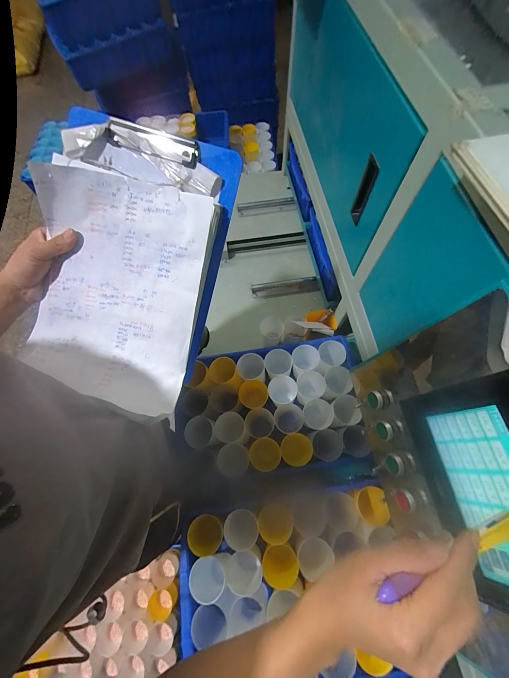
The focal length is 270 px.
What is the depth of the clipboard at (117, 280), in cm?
33.9
